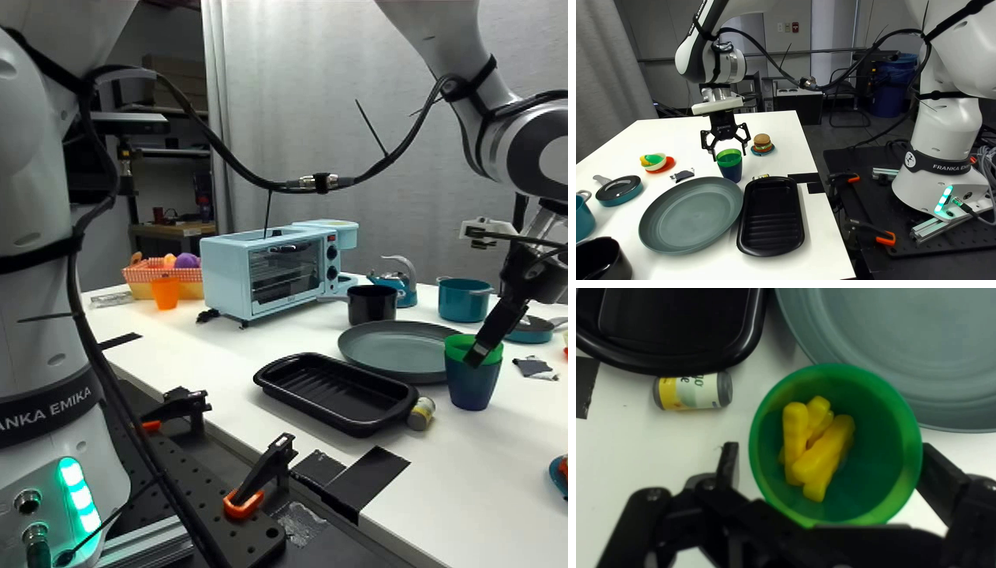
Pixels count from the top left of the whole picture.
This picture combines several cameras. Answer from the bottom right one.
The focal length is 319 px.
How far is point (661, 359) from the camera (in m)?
0.228
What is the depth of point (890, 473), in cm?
15.8
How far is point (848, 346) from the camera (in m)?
0.243
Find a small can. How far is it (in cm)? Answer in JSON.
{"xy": [692, 392], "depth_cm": 22.5}
